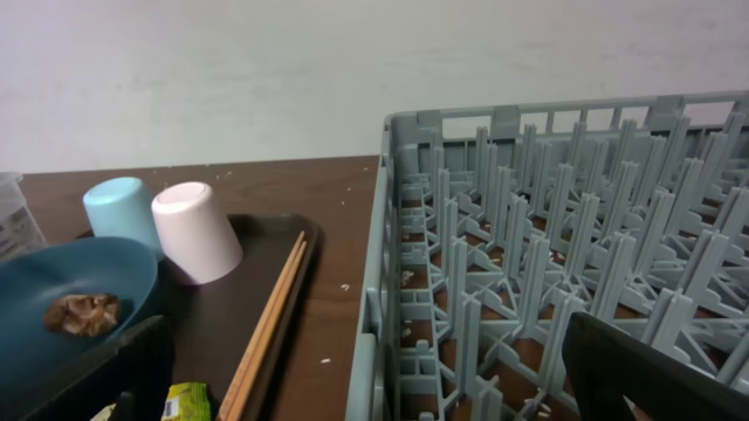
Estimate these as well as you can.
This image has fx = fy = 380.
- the bowl at <105, 264> lateral offset from jaws (millimeters; count right as positive): -260
- remaining stroke from the fingertips to the brown serving tray at <212, 310> (millimeters): 200
- the brown serving tray at <212, 310> left-right relation to gripper: left
- the bowl at <105, 264> depth estimate (millimeters): 367
